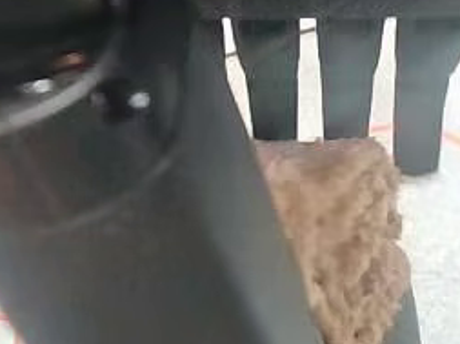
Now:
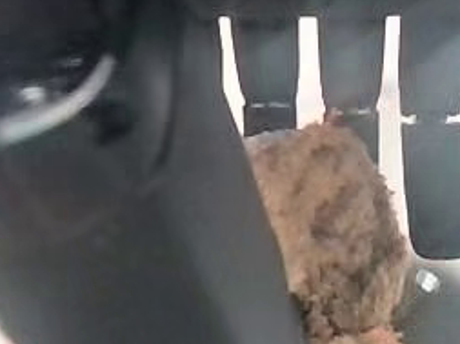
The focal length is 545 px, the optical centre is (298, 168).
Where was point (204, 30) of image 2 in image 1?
on the gripper
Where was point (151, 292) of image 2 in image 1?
on the gripper
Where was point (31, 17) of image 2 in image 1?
on the gripper
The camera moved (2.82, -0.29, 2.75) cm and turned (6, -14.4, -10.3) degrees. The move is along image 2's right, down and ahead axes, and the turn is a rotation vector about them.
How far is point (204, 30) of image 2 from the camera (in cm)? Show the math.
Same point in image 1: it moves with the camera, so can't triangulate
Estimated depth ~ 6.2 cm
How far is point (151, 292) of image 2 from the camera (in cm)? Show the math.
Same point in image 1: it moves with the camera, so can't triangulate
Estimated depth ~ 6.0 cm
